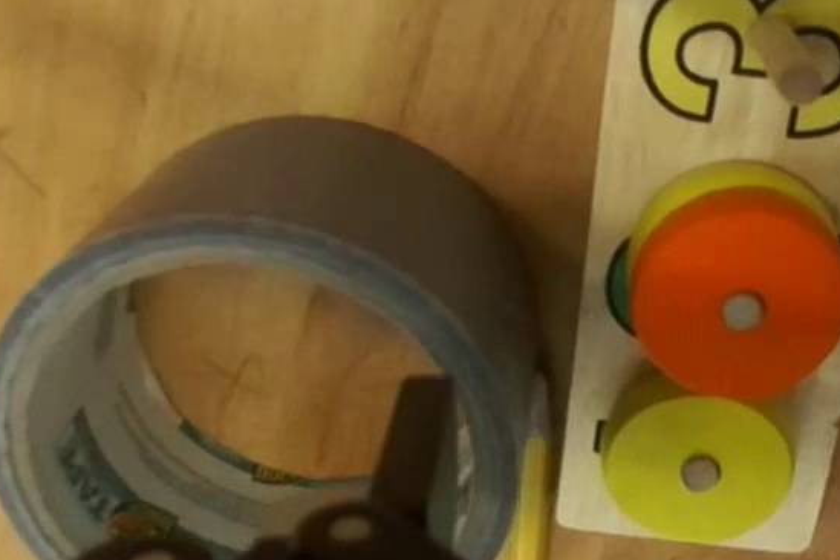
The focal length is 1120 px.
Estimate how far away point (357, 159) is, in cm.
19.5
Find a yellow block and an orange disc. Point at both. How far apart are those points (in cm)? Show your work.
Yellow block: at (696, 453), depth ≈ 21.1 cm
Orange disc: at (744, 266), depth ≈ 18.3 cm
Difference across the image ≈ 3.5 cm
Depth difference = 21.1 − 18.3 = 2.8 cm
Straight-line distance = √(difference across the image² + depth difference²) = √(3.5² + 2.8²) = 4.5 cm
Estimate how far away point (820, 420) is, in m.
0.22
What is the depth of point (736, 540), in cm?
23.4
